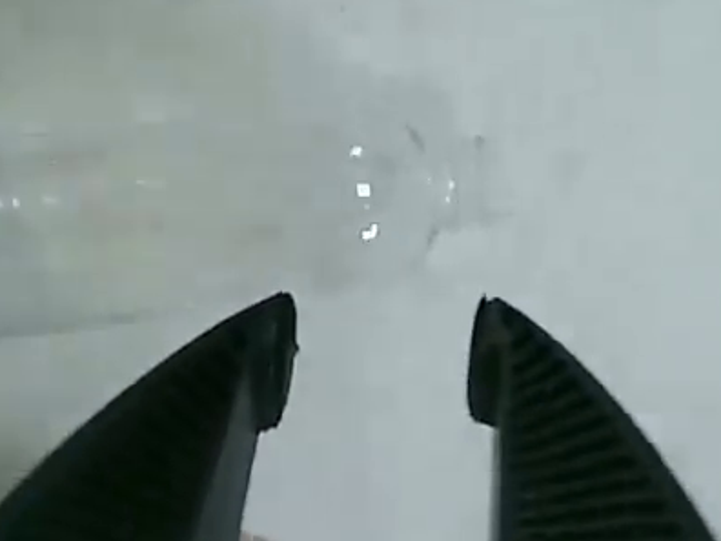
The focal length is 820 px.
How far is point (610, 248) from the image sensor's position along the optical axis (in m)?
0.202

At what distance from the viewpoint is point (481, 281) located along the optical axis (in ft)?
0.668

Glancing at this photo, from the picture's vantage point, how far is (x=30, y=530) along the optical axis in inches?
3.40

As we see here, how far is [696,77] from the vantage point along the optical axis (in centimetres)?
18.7

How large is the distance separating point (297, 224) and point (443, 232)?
1.39 inches

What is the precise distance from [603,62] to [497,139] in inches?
1.13

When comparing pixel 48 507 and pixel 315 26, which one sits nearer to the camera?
pixel 48 507

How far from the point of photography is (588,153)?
0.632 ft

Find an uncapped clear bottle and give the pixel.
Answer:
[186, 219]

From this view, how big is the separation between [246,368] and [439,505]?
0.421 ft

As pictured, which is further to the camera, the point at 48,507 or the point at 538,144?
the point at 538,144

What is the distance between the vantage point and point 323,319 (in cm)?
20.7

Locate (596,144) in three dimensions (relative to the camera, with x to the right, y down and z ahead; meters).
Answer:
(0.055, -0.030, 0.192)

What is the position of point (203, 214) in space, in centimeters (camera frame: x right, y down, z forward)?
(-3.8, -1.4, 19.6)

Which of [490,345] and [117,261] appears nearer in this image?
[490,345]

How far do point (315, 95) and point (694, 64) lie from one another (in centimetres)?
8.6

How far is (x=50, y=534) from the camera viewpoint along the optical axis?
0.086 m

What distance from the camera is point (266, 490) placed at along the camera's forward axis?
228 millimetres
